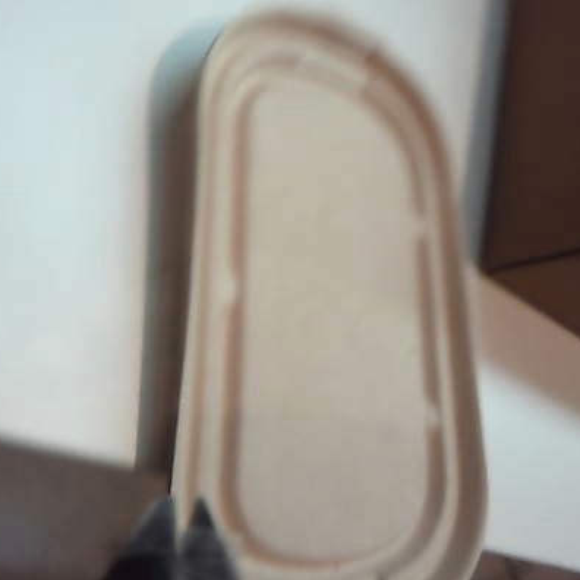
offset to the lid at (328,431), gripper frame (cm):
3.4 right, 7.0 down, 9.2 forward
